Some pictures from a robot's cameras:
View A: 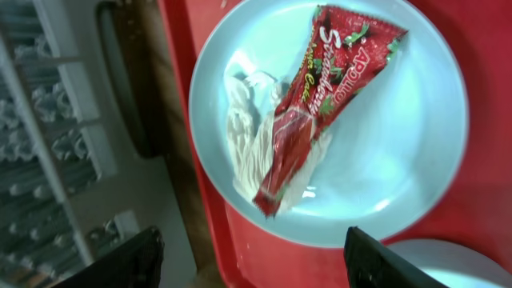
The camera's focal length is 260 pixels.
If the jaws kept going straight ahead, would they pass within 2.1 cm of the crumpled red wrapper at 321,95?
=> no
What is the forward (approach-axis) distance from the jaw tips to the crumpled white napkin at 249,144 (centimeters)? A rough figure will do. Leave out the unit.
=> 11
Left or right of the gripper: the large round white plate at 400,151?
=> right
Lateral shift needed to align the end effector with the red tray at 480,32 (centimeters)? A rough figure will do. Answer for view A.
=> right 12
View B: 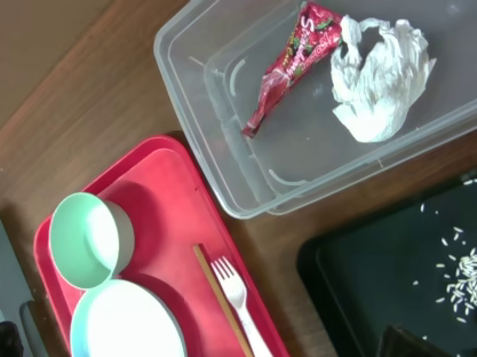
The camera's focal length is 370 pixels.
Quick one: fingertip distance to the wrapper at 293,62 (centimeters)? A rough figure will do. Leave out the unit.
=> 32
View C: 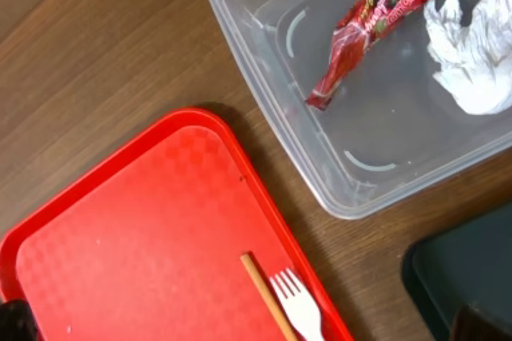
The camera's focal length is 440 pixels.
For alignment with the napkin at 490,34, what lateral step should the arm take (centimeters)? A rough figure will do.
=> right 16
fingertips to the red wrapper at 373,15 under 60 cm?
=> yes
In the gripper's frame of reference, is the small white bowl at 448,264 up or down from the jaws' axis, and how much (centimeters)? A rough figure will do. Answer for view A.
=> down 5
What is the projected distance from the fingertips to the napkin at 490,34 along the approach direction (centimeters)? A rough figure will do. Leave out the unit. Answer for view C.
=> 23
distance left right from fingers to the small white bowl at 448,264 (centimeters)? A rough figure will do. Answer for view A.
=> right 11
